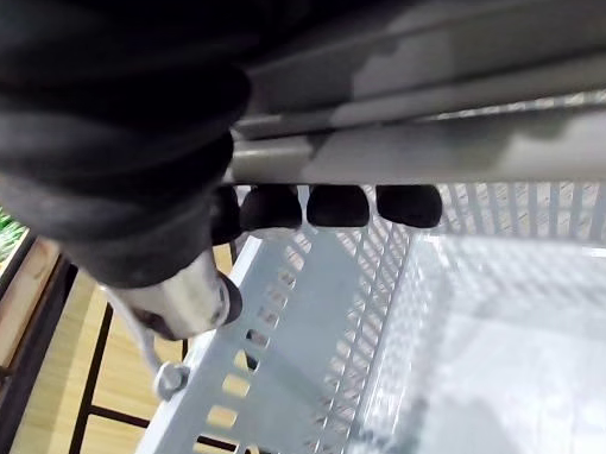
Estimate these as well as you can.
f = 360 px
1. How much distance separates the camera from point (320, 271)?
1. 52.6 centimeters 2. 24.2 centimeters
2.
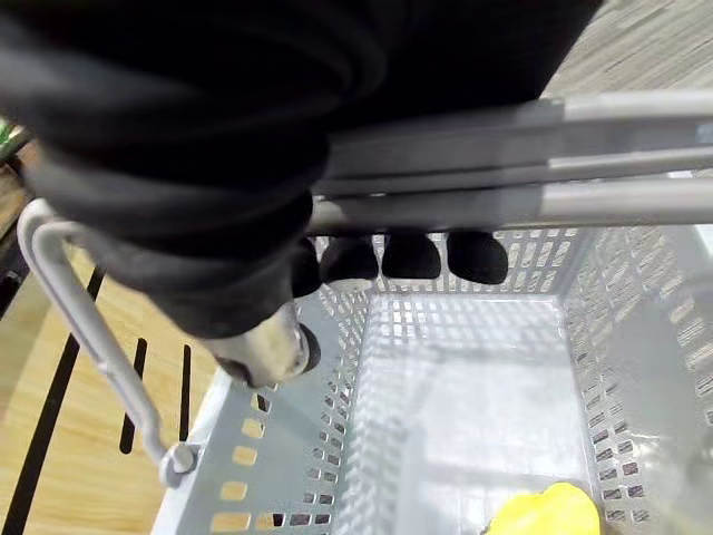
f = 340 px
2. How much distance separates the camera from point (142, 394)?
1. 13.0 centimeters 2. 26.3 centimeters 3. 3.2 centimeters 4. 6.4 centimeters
1.
